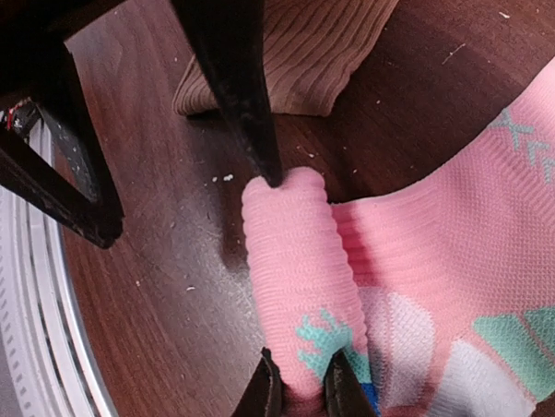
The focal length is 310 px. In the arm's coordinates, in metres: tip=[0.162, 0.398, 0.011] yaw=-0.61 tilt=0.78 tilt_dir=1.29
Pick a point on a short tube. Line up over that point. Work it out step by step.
Short tube: pixel (300, 270)
Going straight down, the gripper lands at: (304, 361)
Offset right in the image ≈ 0.007 m
Offset up in the image ≈ 0.029 m
Image right, in the arm's axes = (cos(yaw), sin(yaw)) = (cos(-0.61), sin(-0.61)) = (0.820, -0.573)
Image up, in the arm's axes = (-sin(yaw), cos(yaw)) = (0.573, 0.820)
Move = offset right × image right + offset up × image up = 0.007 × (0.820, -0.573) + 0.029 × (0.573, 0.820) = (0.022, 0.020) m
New position = tip + move = (0.162, 0.398) + (0.022, 0.020) = (0.184, 0.418) m
Distance to move = √(0.022² + 0.020²) = 0.030 m
Lined up before moving (within 0.02 m)? 0.030 ≥ 0.02, so no
